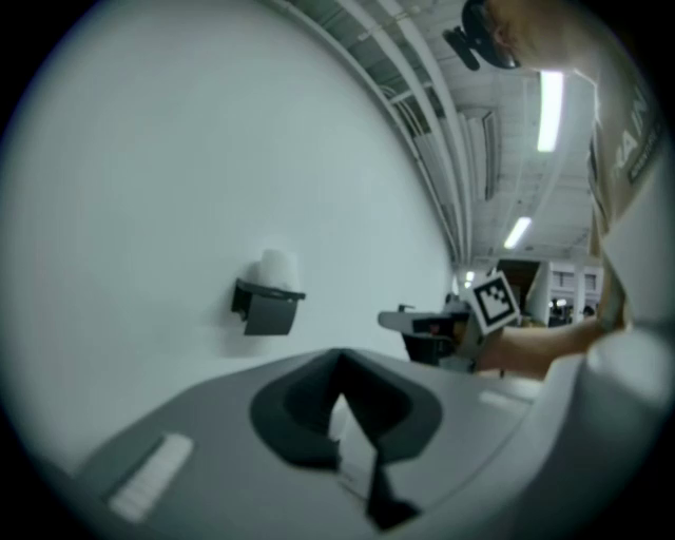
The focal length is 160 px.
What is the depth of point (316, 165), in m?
0.547
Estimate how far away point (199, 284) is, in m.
0.319
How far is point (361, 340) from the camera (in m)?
0.832
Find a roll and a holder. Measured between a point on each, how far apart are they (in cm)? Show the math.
Roll: pixel (277, 268), depth ≈ 38.2 cm
Holder: pixel (266, 309), depth ≈ 36.0 cm
Offset in the image plane ≈ 10.3 cm
Depth offset = 38.2 − 36.0 = 2.2 cm
Total distance = √(offset in the image plane² + depth offset²) = √(10.3² + 2.2²) = 10.5 cm
